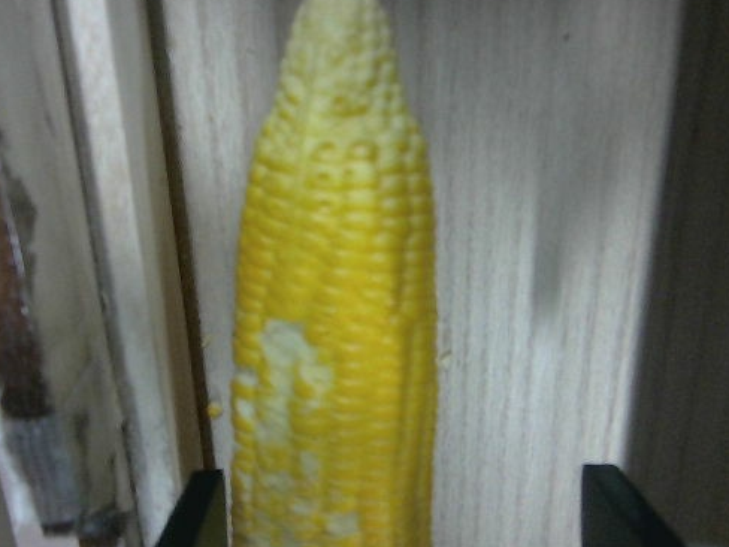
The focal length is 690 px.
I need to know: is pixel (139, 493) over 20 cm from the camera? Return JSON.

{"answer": false}

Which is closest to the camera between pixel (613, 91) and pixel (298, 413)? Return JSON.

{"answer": "pixel (298, 413)"}

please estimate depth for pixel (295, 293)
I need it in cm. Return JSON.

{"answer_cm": 12.4}

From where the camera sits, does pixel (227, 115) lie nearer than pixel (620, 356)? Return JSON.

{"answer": true}

